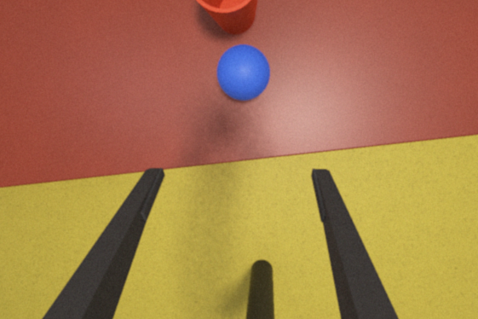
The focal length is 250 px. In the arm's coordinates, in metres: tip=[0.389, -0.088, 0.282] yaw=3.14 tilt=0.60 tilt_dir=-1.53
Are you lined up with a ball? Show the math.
Ball: pixel (243, 72)
Where the gripper would land, going straight down: (256, 140)
Gap right in the picture ≈ -0.011 m
Gap up in the picture ≈ 0.071 m
Picture right, in the arm's axes = (cos(yaw), sin(yaw)) = (cos(3.14), sin(3.14)) = (-1.000, 0.002)
Picture up, in the arm's axes = (-sin(yaw), cos(yaw)) = (-0.002, -1.000)
Move = gap right * picture right + gap up * picture up = -0.011 * (-1.000, 0.002) + 0.071 * (-0.002, -1.000) = (0.011, -0.071) m
New position = tip + move = (0.389, -0.088) + (0.011, -0.071) = (0.400, -0.159) m
Length of the move = sqrt(0.011^2 + (-0.071)^2) = 0.072 m
Lined up (within 0.02 m)? 0.072 >= 0.02, so no
